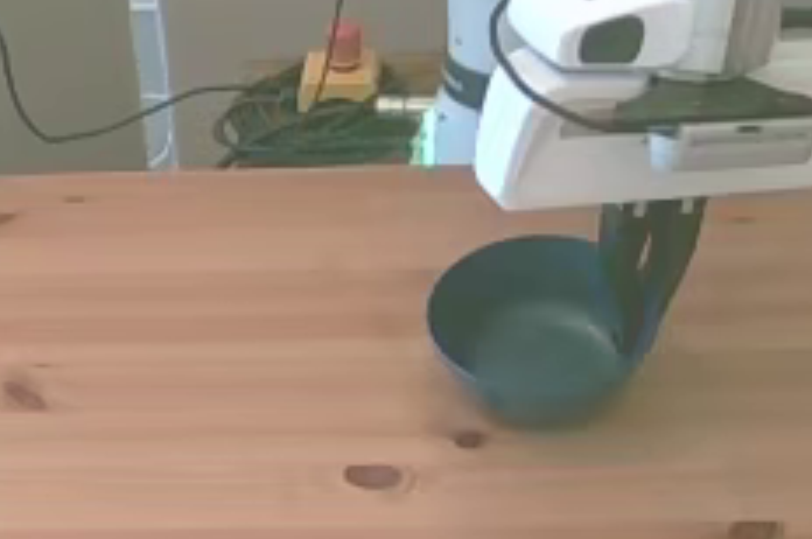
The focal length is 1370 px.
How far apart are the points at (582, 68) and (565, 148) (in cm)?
5.0
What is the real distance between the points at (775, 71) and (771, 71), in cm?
0.2
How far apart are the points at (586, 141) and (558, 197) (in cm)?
3.2
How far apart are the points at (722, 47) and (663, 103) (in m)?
0.049
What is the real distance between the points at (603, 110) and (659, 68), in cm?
3.9
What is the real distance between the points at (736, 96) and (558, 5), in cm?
10.6
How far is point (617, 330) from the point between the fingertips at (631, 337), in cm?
1.2
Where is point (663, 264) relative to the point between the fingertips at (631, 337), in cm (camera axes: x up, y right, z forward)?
4.1, 0.9, -3.3
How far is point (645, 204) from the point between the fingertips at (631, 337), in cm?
9.1
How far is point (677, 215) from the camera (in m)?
0.723
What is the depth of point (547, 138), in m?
0.671
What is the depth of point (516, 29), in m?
0.668
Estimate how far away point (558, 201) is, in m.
0.691
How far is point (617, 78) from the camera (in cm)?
65.4
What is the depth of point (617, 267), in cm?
74.0
